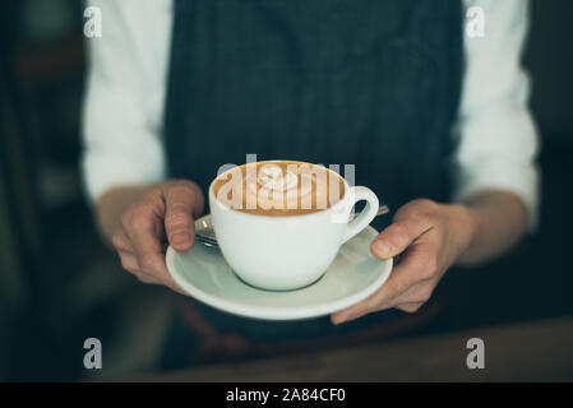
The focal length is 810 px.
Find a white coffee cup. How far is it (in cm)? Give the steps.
Position in the image: (287, 240)
Edge pixels: (222, 253), (375, 214)
Size in the image = sqrt((375 - 222)^2 + (253 - 214)^2) = 158 px
Physical size ≈ 10.8 cm
Depth = focal length * physical size / size in the image = 810 * 10.8 / 158 = 55.4 cm
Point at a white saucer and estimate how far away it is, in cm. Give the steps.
Position in the image: (289, 304)
Edge pixels: (179, 283), (388, 276)
Size in the image = sqrt((388 - 179)^2 + (283 - 276)^2) = 209 px
Physical size ≈ 14.7 cm
Depth = focal length * physical size / size in the image = 810 * 14.7 / 209 = 57.0 cm
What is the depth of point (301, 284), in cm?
57.4
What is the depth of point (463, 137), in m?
0.78
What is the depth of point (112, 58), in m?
0.76
